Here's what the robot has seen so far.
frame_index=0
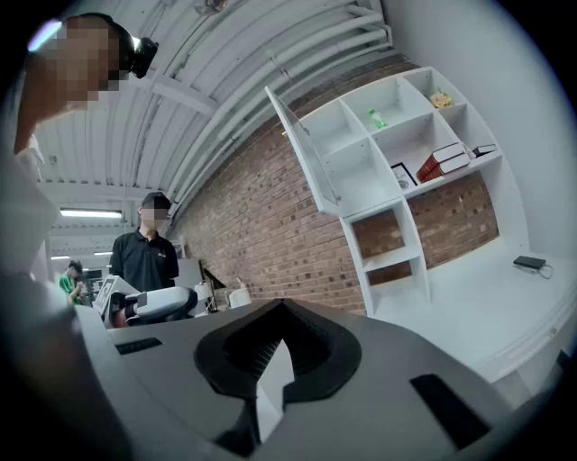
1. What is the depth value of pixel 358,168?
Roughly 29.3 inches from the viewpoint.
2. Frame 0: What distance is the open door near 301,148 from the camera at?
Looks like 16.1 inches.
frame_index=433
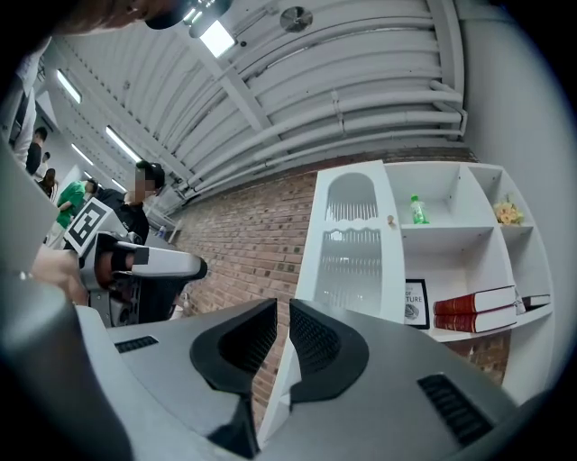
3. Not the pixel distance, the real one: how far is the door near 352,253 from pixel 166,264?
Looks like 16.6 inches.
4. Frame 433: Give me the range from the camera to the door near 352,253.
15.0 inches from the camera.
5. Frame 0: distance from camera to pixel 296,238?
I'd estimate 42.2 inches.
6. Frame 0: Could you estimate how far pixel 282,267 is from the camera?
Around 44.9 inches.
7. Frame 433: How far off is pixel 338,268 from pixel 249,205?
Just about 47.6 inches.
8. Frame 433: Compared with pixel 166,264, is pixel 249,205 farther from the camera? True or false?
True
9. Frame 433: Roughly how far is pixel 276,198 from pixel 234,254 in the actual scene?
24.4 inches or so.
